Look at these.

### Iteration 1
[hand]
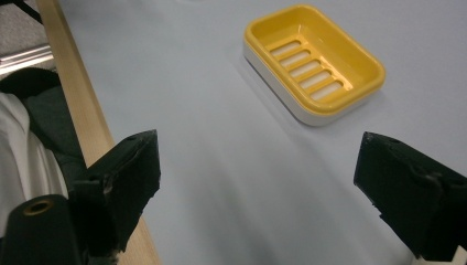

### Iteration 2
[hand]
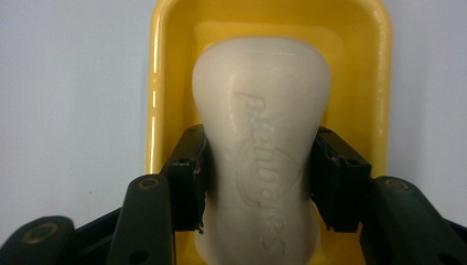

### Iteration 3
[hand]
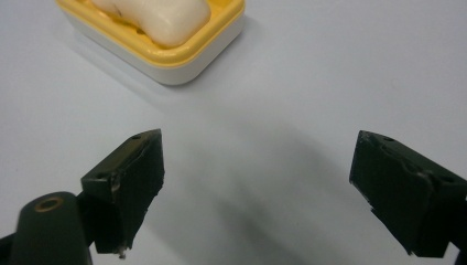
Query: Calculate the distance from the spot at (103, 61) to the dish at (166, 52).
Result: Approximately 7.5 cm.
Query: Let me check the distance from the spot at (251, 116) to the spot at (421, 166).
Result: Approximately 11.6 cm.
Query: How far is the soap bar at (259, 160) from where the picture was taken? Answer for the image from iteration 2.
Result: Approximately 7.1 cm.
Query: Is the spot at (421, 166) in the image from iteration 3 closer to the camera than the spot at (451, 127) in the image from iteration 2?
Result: Yes.
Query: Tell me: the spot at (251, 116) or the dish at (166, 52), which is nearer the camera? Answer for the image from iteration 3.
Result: The dish at (166, 52).
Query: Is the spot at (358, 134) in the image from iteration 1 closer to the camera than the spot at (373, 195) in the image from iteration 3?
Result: No.
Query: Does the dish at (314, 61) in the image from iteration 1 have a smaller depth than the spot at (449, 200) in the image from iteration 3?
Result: No.
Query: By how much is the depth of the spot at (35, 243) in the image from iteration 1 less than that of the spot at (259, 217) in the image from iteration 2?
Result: 2.8 cm.
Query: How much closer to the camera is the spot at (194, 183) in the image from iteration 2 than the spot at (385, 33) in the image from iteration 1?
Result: 23.4 cm.
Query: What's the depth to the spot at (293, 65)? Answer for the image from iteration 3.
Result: Approximately 19.6 cm.
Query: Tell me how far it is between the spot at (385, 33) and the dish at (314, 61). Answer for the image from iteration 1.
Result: Approximately 12.3 cm.
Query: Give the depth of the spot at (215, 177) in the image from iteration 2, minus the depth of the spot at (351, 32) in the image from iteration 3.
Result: -13.8 cm.
